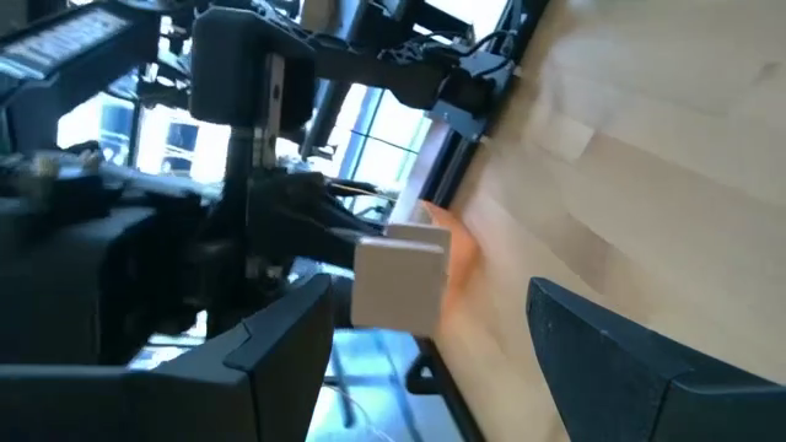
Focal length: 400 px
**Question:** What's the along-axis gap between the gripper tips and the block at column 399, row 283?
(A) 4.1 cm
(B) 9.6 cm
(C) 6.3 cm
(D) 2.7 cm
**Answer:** (A)

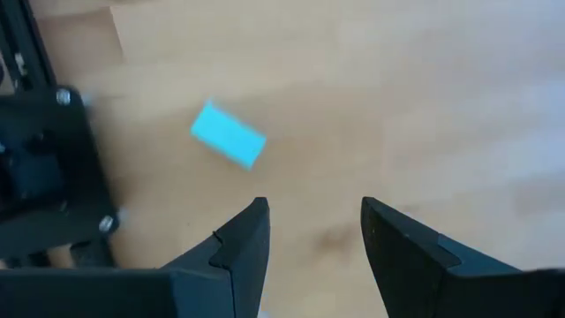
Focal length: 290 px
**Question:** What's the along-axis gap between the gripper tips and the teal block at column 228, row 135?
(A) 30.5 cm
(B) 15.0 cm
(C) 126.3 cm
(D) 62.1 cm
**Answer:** (B)

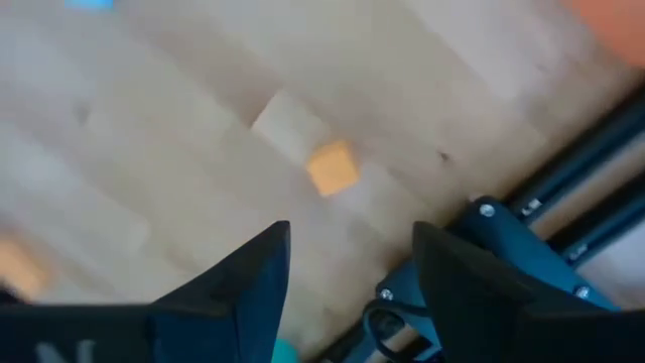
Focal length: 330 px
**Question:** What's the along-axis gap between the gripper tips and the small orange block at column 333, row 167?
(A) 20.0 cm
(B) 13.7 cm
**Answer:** (B)

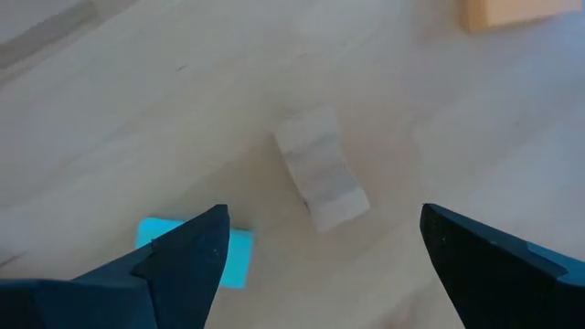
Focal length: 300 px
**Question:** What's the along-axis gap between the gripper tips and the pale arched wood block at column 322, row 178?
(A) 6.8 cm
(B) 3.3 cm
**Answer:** (A)

